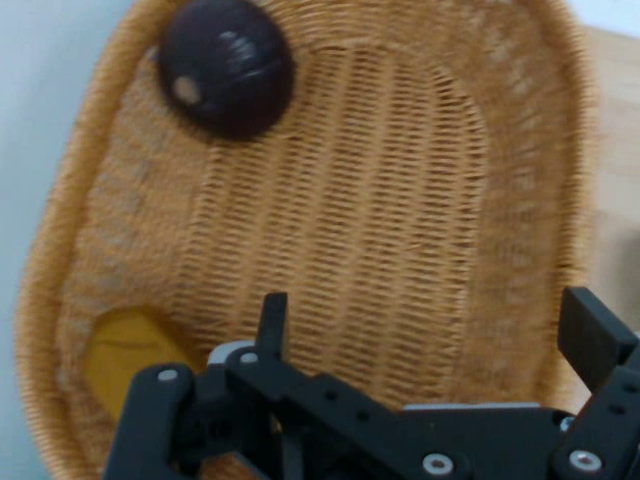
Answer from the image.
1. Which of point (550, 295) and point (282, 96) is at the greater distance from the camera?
point (282, 96)
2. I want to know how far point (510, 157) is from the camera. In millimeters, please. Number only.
350
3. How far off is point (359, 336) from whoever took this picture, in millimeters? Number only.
336
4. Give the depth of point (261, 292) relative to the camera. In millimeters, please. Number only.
356
